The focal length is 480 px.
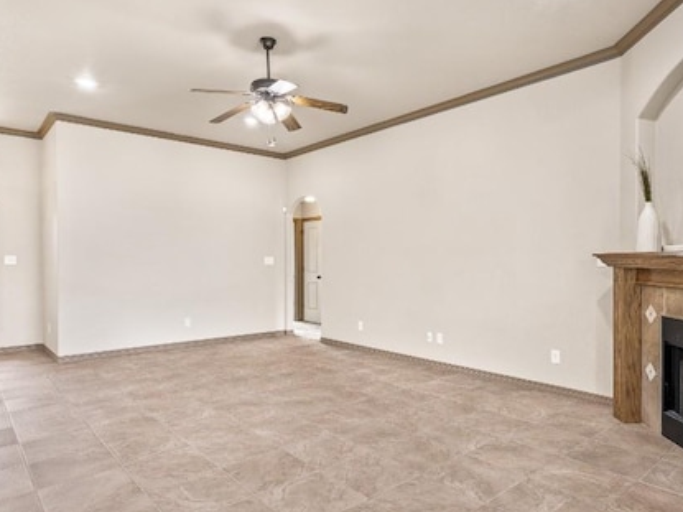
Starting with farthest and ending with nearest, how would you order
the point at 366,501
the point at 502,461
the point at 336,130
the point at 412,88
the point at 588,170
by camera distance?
the point at 336,130, the point at 412,88, the point at 588,170, the point at 502,461, the point at 366,501

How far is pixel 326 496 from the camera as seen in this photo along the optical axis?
2.61 metres

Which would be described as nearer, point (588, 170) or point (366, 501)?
point (366, 501)

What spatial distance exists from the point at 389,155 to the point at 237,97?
2.03 metres

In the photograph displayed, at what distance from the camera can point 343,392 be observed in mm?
4690

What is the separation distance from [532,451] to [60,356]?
5596mm

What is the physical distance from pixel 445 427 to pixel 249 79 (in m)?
3.76

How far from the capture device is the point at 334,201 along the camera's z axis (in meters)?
7.31

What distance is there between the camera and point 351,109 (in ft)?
19.3

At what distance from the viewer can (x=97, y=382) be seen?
202 inches

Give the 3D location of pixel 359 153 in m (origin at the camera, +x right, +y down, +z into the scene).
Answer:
(0.27, -1.44, 6.88)

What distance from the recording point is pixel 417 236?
19.6 feet

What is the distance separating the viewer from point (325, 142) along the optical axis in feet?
24.3

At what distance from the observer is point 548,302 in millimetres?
4559

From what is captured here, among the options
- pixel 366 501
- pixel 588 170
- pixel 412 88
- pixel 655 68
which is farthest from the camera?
pixel 412 88

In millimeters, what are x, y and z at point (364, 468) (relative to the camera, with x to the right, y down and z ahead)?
(147, 1314, 2953)

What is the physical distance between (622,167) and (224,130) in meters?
5.01

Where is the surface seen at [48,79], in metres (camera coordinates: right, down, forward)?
(-2.94, -1.77, 5.04)

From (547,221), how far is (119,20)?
4.03 m

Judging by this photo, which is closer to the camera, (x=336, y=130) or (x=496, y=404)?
(x=496, y=404)

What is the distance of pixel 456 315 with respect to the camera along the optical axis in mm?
5450

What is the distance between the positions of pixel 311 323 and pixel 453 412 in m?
5.90
